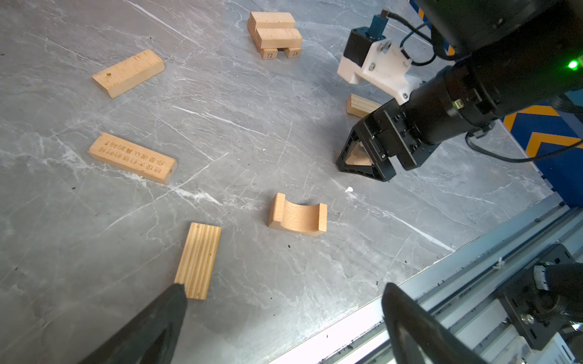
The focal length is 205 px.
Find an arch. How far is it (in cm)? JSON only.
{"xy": [298, 216], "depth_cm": 23.7}
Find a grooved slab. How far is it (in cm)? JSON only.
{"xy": [198, 260], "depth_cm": 18.8}
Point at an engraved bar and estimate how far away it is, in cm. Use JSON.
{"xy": [131, 157], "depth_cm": 20.8}
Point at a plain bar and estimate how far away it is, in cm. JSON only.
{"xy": [128, 73], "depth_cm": 24.4}
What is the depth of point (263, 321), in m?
0.196
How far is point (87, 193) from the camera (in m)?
0.197
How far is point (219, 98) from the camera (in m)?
0.283
